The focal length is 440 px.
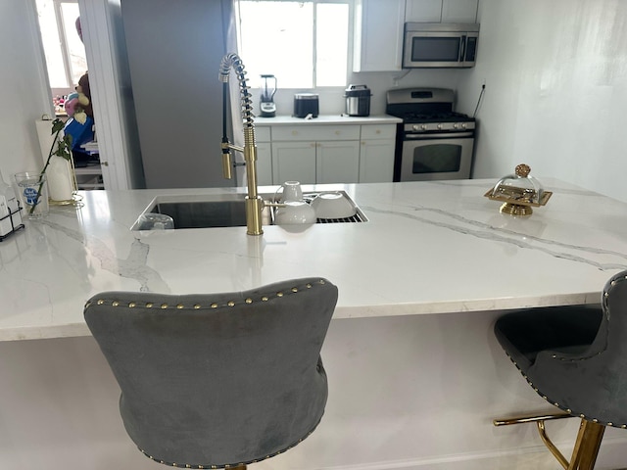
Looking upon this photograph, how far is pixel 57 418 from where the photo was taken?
142 cm

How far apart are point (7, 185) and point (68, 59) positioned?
4863 millimetres

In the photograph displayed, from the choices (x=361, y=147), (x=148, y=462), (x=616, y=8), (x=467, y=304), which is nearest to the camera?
(x=467, y=304)

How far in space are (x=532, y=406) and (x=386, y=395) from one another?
56cm

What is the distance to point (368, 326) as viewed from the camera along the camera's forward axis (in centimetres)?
144

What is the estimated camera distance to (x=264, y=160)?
4141 mm

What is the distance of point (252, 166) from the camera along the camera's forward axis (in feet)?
4.52

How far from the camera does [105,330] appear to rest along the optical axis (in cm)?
74

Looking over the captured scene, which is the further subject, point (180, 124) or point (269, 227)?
point (180, 124)

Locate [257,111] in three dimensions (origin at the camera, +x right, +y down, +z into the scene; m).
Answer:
(-0.57, -1.25, 4.48)

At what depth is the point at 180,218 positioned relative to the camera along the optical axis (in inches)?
72.4

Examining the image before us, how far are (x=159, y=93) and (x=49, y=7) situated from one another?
11.9 feet

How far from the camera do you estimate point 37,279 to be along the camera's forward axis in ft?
3.57

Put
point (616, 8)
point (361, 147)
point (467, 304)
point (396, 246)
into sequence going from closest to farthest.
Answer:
point (467, 304) → point (396, 246) → point (616, 8) → point (361, 147)

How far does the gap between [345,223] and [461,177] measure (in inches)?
126

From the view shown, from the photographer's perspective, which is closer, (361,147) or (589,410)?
(589,410)

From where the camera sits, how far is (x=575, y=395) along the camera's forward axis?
3.50 ft

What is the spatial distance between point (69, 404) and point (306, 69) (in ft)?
13.0

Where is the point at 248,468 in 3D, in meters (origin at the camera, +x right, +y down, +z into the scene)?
(-0.23, 0.82, 1.56)

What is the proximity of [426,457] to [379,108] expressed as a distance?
3720 millimetres

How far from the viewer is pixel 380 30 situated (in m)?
4.18

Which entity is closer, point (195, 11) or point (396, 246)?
point (396, 246)

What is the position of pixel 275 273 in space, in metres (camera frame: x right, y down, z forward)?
(-0.10, 0.10, 1.13)
